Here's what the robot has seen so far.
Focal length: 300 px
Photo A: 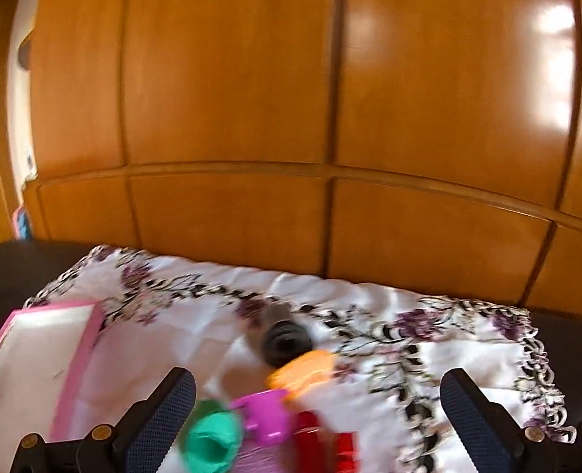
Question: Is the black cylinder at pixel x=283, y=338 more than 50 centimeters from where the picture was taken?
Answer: no

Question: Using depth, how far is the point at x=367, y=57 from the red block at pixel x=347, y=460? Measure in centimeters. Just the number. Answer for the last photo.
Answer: 46

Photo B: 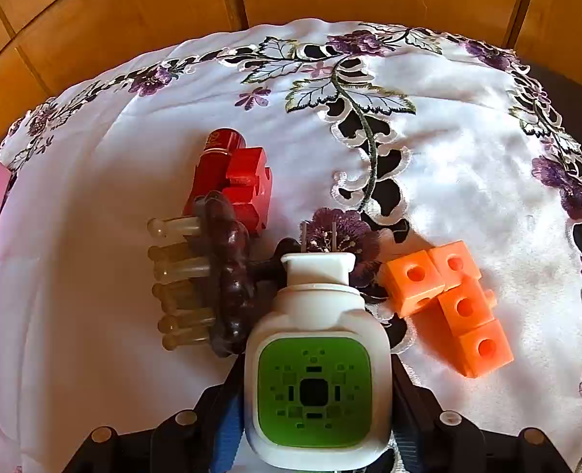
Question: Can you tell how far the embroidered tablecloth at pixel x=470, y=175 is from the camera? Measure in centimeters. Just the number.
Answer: 16

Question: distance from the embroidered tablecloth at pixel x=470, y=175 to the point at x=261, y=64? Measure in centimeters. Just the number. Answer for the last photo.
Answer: 20

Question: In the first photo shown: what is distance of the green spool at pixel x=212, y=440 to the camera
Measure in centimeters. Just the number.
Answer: 18

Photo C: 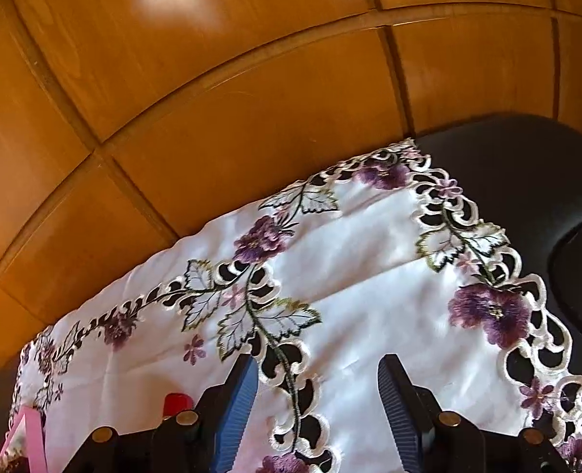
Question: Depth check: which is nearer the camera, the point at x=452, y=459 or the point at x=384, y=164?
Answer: point at x=452, y=459

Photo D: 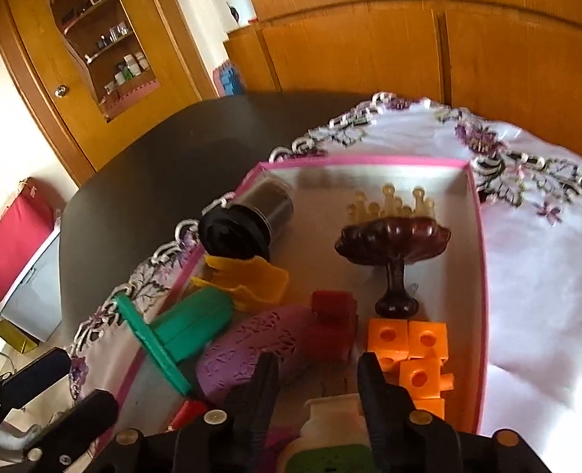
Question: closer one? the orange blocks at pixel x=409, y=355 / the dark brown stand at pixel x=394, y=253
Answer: orange blocks

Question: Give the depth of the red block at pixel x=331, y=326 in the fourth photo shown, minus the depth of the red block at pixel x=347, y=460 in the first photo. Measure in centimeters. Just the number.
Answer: -4

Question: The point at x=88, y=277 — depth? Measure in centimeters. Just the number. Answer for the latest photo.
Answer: 32

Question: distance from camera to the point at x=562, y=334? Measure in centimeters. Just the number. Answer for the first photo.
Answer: 31

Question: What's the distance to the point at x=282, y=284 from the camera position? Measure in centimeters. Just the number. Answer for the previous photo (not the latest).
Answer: 26

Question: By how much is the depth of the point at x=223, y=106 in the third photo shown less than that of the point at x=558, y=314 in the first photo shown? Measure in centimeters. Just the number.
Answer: 7

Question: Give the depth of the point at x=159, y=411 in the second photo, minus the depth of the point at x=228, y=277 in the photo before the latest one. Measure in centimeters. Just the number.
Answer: -17

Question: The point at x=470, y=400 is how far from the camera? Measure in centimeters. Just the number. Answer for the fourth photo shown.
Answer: 10

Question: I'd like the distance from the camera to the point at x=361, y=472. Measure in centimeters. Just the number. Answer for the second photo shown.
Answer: 9

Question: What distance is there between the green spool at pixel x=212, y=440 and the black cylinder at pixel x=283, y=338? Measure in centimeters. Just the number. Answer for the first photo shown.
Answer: 13

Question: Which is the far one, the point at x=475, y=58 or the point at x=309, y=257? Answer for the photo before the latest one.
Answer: point at x=475, y=58

